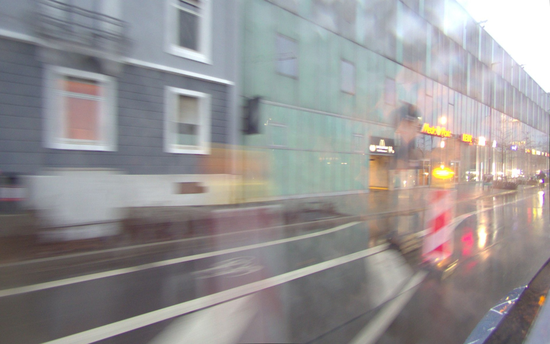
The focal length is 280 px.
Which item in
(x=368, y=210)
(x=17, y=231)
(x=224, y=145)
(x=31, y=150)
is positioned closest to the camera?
(x=17, y=231)

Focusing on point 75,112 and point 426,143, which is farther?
point 426,143

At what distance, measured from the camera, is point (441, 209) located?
4.58 m

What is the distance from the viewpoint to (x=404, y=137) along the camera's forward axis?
20709 mm

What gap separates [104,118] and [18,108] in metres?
2.06

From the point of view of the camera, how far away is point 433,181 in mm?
24879

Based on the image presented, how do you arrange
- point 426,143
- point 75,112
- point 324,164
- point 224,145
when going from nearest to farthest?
point 75,112 → point 224,145 → point 324,164 → point 426,143

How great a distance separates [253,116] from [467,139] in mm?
27071

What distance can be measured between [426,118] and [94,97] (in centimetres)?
2395

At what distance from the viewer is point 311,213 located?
989cm

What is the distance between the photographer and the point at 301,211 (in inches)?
368

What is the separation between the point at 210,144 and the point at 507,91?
45.7 metres

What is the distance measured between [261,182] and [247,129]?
2.57m

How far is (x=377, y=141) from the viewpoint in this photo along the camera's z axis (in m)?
19.4

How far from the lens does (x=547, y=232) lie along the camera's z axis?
7.53 metres

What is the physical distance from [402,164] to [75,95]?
802 inches

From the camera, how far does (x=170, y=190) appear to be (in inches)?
408

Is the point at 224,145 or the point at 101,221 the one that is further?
the point at 224,145

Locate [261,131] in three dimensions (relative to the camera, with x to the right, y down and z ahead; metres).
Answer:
(-0.48, -1.69, 13.25)

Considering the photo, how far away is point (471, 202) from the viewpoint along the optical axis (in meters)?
5.17

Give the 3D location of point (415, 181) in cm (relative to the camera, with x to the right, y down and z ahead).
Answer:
(1159, 102, 2278)

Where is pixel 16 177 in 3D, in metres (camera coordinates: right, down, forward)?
(-6.46, 0.21, 7.20)
